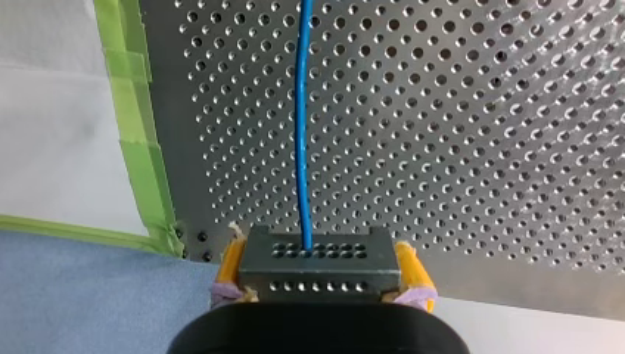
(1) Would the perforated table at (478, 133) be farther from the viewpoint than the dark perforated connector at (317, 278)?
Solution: yes
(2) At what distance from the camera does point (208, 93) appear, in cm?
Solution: 39.6 cm
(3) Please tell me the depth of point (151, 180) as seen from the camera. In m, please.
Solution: 0.468 m
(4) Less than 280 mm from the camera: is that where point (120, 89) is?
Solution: no
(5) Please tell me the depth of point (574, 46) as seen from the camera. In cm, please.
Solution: 31.7 cm
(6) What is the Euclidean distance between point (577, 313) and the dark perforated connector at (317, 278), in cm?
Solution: 44.4 cm
